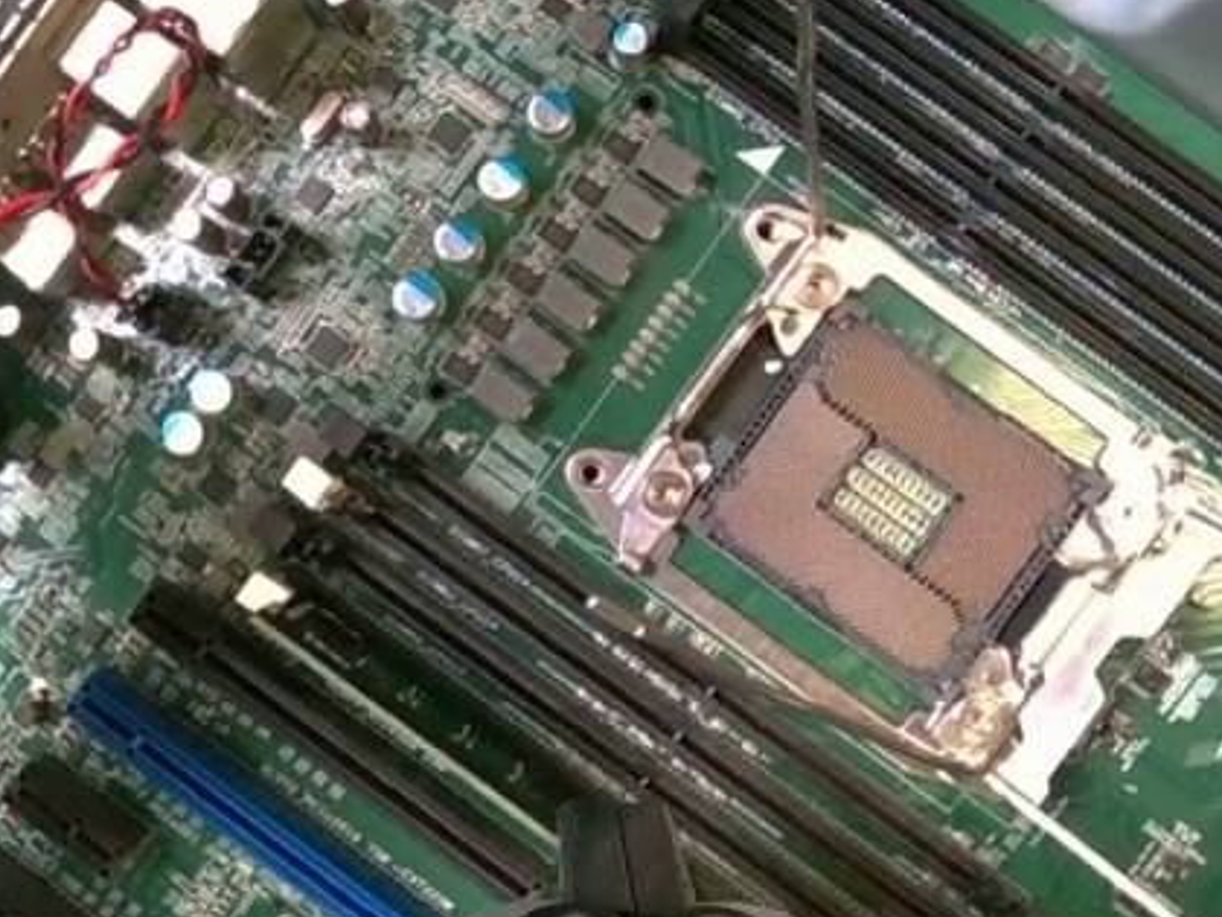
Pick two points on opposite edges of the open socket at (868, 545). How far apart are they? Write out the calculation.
Actual size ≈ 7.8 cm
Edge pixels: (771, 678), (1023, 335)
Apparent size = √((1023 − 771)² + (678 − 335)²) = 426 px
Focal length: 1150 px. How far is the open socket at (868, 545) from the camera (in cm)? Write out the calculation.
Distance = focal length × actual size / apparent size = 1150 × 7.8 / 426 = 21.1 cm
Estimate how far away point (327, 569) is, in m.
0.214
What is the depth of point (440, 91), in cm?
21.7
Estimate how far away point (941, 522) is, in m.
0.210
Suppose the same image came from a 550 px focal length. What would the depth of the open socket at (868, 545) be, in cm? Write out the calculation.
Distance = focal length × actual size / apparent size = 550 × 7.8 / 426 = 10.1 cm
